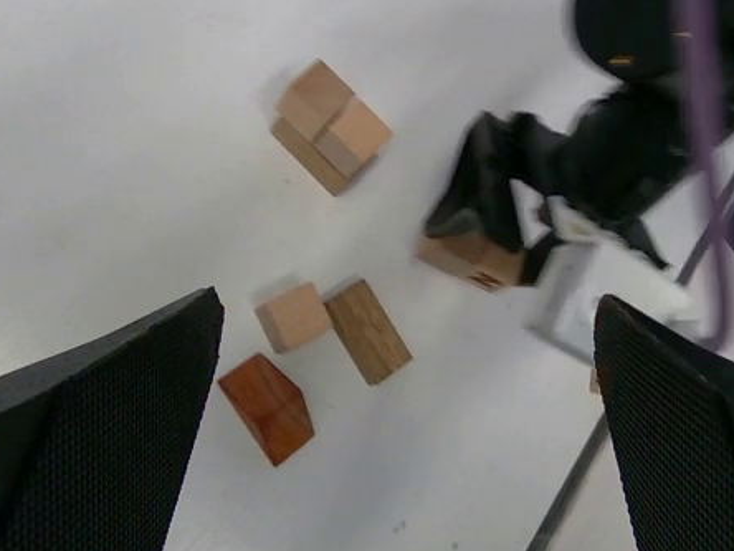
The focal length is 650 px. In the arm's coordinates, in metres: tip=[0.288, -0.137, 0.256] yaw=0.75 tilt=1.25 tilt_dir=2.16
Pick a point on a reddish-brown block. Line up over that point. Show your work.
Reddish-brown block: at (268, 401)
Where the gripper would land: (226, 384)
Offset right in the image ~ 0.020 m
Offset up in the image ~ -0.009 m
Image right, in the arm's axes = (cos(yaw), sin(yaw)) = (cos(0.75), sin(0.75)) = (0.732, 0.682)
Image up, in the arm's axes = (-sin(yaw), cos(yaw)) = (-0.682, 0.732)
Move = offset right * image right + offset up * image up = 0.020 * (0.732, 0.682) + (-0.009) * (-0.682, 0.732) = (0.021, 0.007) m
New position = tip + move = (0.288, -0.137) + (0.021, 0.007) = (0.309, -0.130) m
Length of the move = sqrt(0.021**2 + 0.007**2) = 0.022 m
Lined up before the move (within 0.02 m)? 0.022 >= 0.02, so no
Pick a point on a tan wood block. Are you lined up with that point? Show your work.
Tan wood block: at (319, 95)
Where the gripper would land: (226, 384)
Offset right in the image ~ 0.024 m
Offset up in the image ~ 0.157 m
Image right, in the arm's axes = (cos(yaw), sin(yaw)) = (cos(0.75), sin(0.75)) = (0.732, 0.682)
Image up, in the arm's axes = (-sin(yaw), cos(yaw)) = (-0.682, 0.732)
Move = offset right * image right + offset up * image up = 0.024 * (0.732, 0.682) + 0.157 * (-0.682, 0.732) = (-0.090, 0.131) m
New position = tip + move = (0.288, -0.137) + (-0.090, 0.131) = (0.198, -0.006) m
Length of the move = sqrt((-0.090)**2 + 0.131**2) = 0.159 m
Lined up (within 0.02 m)? 0.159 >= 0.02, so no
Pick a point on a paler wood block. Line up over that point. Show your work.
Paler wood block: at (367, 331)
Where the gripper would land: (226, 384)
Offset right in the image ~ 0.079 m
Offset up in the image ~ 0.035 m
Image right, in the arm's axes = (cos(yaw), sin(yaw)) = (cos(0.75), sin(0.75)) = (0.732, 0.682)
Image up, in the arm's axes = (-sin(yaw), cos(yaw)) = (-0.682, 0.732)
Move = offset right * image right + offset up * image up = 0.079 * (0.732, 0.682) + 0.035 * (-0.682, 0.732) = (0.034, 0.079) m
New position = tip + move = (0.288, -0.137) + (0.034, 0.079) = (0.322, -0.058) m
Length of the move = sqrt(0.034**2 + 0.079**2) = 0.086 m
Lined up before the move (within 0.02 m)? 0.086 >= 0.02, so no
